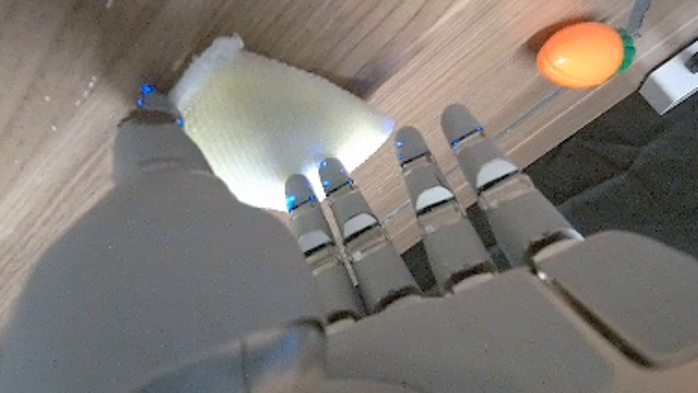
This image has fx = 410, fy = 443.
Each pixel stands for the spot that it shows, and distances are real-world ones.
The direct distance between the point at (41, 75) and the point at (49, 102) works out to 0.3 in.
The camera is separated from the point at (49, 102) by 4.1 in.
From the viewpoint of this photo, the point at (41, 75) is 3.9 in away.
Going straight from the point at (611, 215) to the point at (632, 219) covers 0.9 in.
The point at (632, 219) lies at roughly 22.4 in from the camera.
